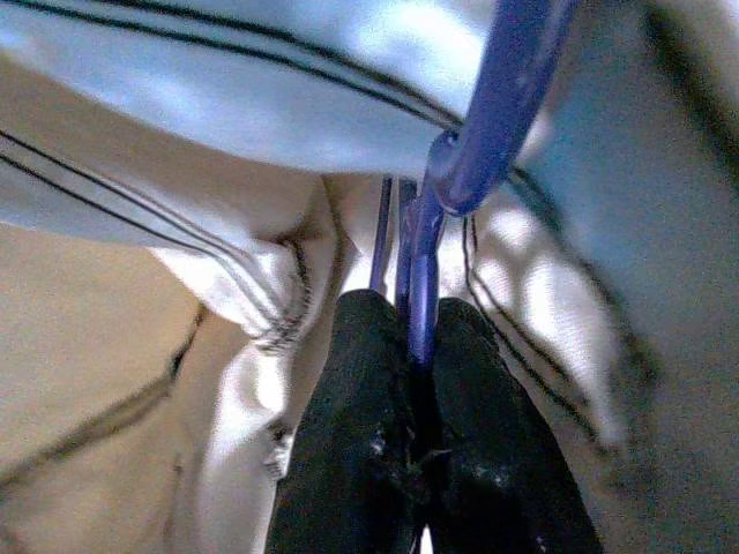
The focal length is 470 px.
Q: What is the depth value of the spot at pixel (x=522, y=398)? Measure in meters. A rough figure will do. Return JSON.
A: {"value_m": 0.07}
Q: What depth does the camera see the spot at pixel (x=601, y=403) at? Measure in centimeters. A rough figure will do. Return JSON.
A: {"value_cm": 9}
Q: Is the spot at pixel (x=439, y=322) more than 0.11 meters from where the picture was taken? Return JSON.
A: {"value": false}
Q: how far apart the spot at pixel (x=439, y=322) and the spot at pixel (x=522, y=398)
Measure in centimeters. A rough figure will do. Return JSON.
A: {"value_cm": 2}
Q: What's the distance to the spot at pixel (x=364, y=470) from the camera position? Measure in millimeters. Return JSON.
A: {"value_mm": 62}
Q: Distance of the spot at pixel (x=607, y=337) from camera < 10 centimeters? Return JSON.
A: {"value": true}
